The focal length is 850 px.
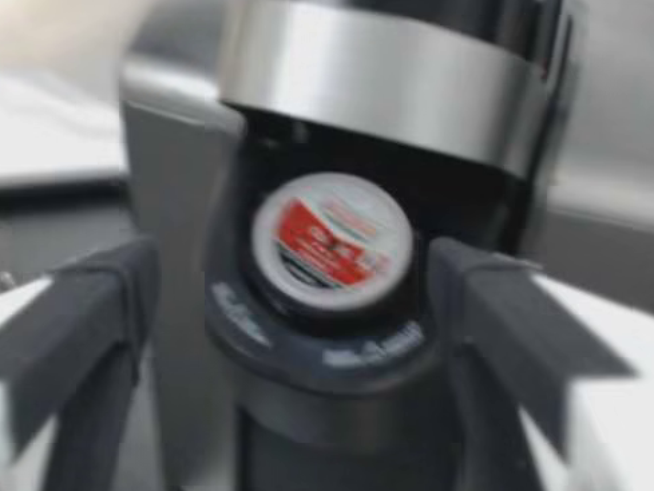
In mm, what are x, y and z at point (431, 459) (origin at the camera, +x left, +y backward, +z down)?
(-49, -399, 100)

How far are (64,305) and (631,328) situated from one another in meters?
0.056

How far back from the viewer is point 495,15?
0.257 meters

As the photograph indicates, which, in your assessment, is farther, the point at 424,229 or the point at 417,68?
the point at 424,229

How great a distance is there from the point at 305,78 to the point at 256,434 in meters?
0.246

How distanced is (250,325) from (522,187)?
0.117 meters

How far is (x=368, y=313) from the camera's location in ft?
0.883

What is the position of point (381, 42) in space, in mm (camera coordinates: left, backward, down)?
(-15, -238, -56)

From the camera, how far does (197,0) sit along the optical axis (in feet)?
1.160

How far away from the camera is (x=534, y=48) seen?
11.37 inches

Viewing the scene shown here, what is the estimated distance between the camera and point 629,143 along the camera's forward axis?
0.322 meters

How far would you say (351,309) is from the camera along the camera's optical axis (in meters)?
0.268

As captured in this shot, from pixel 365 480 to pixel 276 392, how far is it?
0.159 meters

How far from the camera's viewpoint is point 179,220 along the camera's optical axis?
0.371m

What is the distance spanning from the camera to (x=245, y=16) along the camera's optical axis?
259mm

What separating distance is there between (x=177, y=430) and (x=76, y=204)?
369 millimetres

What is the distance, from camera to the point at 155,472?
20.96 inches

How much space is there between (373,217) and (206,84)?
0.346ft

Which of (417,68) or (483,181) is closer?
(417,68)

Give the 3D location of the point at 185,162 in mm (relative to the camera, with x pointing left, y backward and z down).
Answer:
(59, -352, -34)

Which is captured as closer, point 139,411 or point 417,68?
point 417,68

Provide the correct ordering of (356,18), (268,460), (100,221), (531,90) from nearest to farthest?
1. (356,18)
2. (531,90)
3. (268,460)
4. (100,221)

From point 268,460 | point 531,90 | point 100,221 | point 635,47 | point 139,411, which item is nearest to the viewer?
point 531,90
